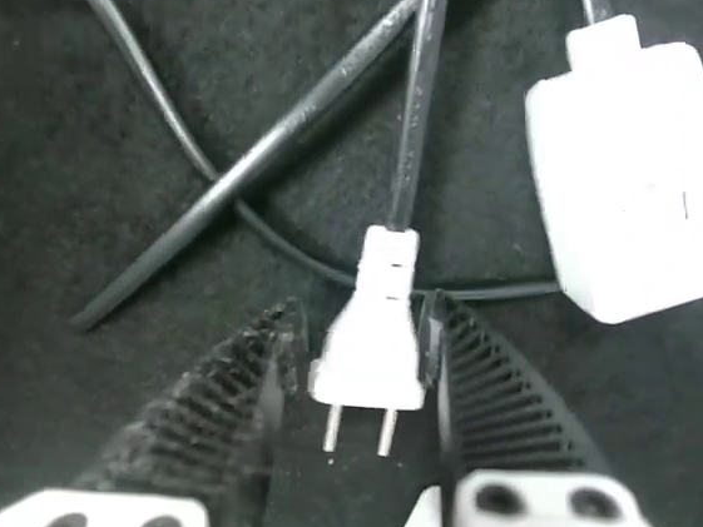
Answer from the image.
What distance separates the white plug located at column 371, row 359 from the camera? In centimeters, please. Its depth is about 11.6 cm.
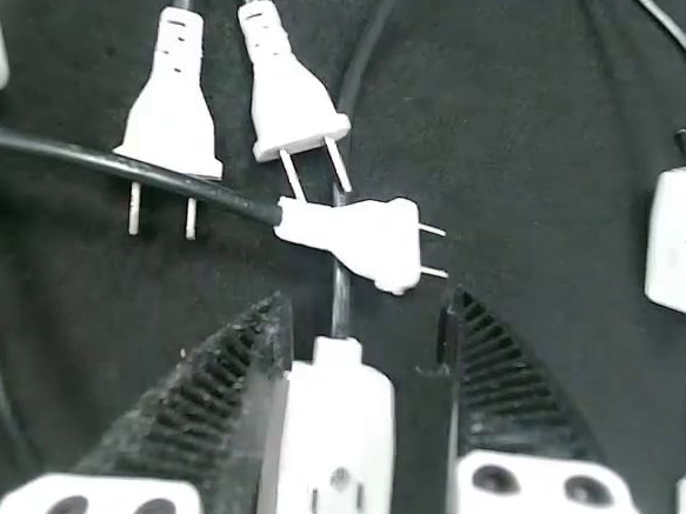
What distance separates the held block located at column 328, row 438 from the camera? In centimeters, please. Its depth is about 13.0 cm.
